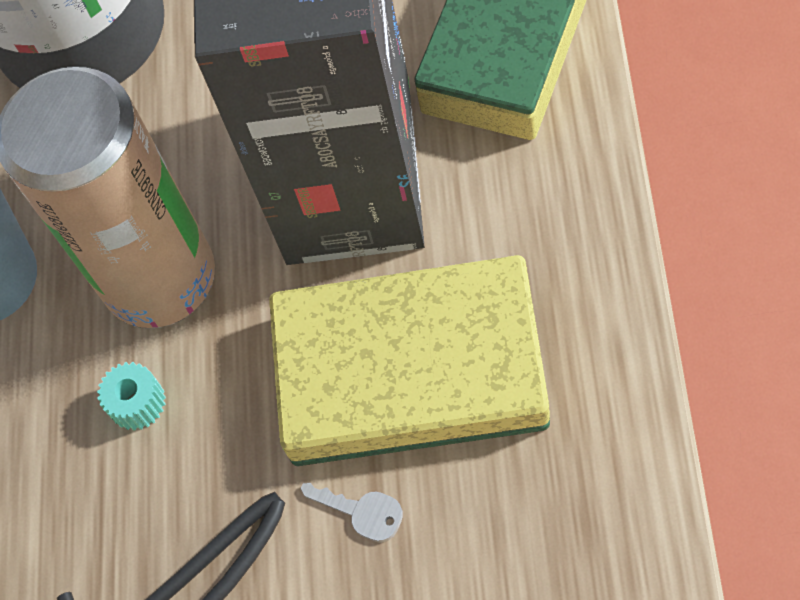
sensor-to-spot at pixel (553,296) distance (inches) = 24.3
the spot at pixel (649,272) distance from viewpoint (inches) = 24.2
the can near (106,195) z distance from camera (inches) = 20.8
